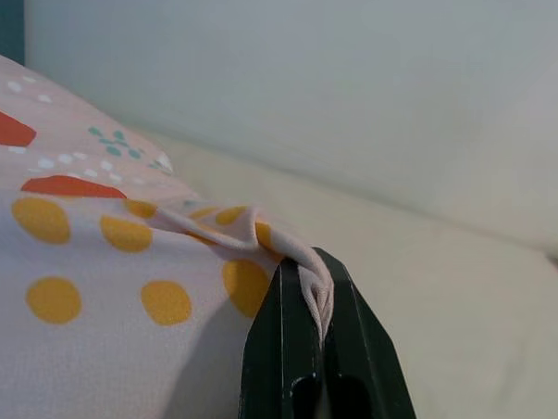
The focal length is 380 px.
### So how far away from us is the surface at column 33, row 354 in this picture?
7.6 cm

### Estimate the extra distance from the camera to the surface at column 119, row 245 compared with the surface at column 363, row 357.
3.0 cm

### What is the depth value of the surface at column 73, row 298?
8.6 cm

### How far is the surface at column 277, row 270 from me, looking through this camera?
8.4 cm

### Say how far the surface at column 277, row 270 is from the surface at column 212, row 146.
78.1 cm

### Out of the surface at column 212, row 146 and the surface at column 138, row 260, which one is the farther away?
the surface at column 212, row 146

